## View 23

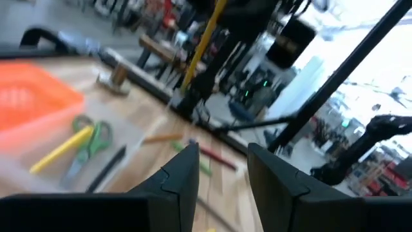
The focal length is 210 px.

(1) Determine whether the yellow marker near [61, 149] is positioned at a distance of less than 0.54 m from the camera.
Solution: Yes
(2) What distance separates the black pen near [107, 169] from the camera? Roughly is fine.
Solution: 0.3 m
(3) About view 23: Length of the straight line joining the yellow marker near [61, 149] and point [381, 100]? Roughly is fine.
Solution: 5.5 m
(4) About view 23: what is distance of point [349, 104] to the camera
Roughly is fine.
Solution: 4.5 m
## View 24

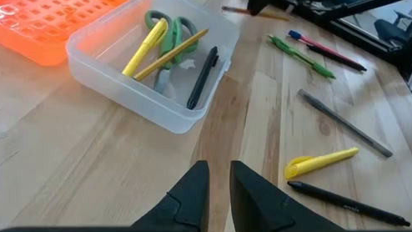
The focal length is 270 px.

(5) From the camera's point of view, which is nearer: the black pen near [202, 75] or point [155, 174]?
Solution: Point [155, 174]
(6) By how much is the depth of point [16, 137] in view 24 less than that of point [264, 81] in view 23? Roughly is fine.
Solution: 2.6 m
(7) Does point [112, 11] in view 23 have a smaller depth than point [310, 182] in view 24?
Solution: No
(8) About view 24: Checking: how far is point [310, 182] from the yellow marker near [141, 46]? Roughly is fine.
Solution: 0.2 m
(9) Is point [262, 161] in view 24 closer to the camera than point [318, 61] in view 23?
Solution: Yes
